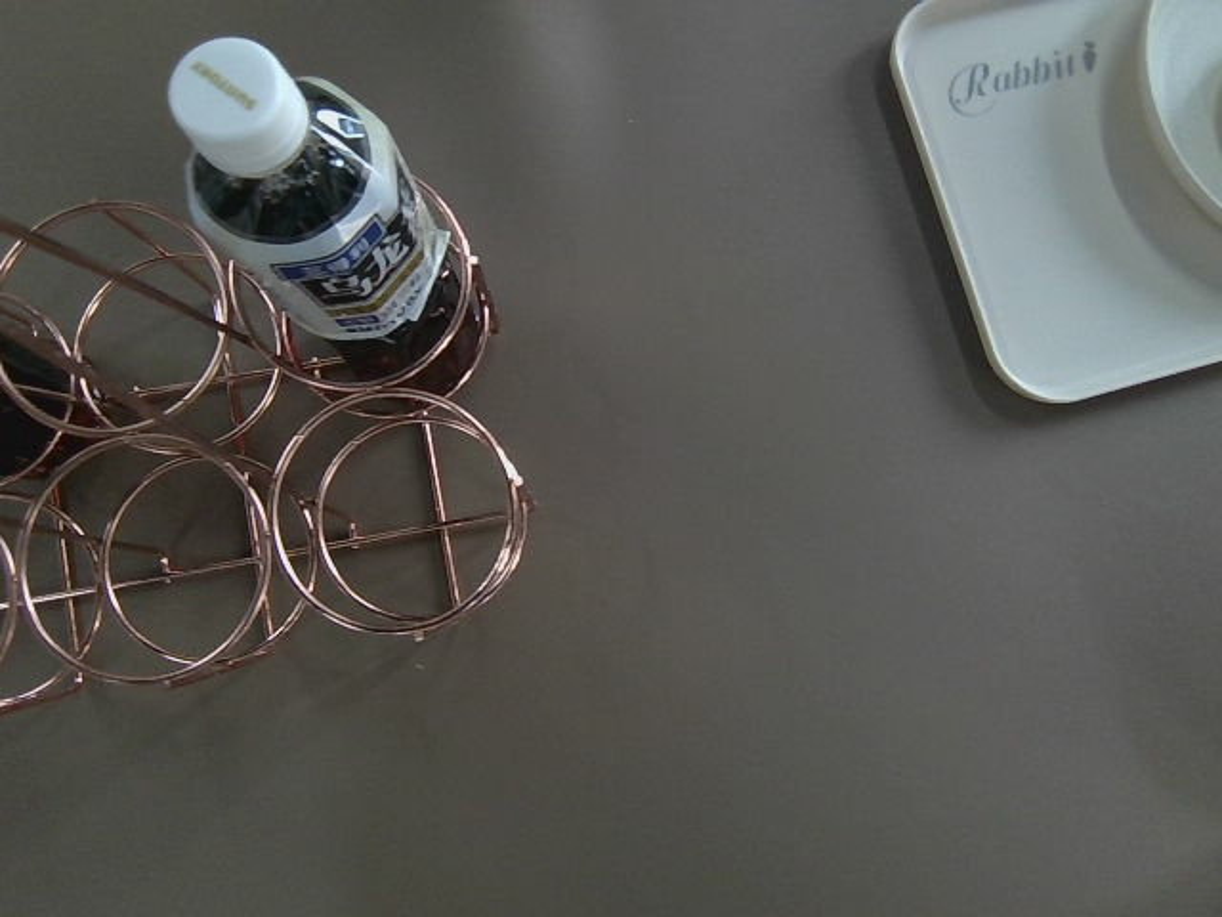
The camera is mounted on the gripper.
If the robot must push one through a tight opening, which is the safer choice, the cap at (239, 106) or the bottle at (302, 190)?

the cap

Hit the bottle at (302, 190) from its left side, as seen in the image: would it move toward the picture's middle?

yes

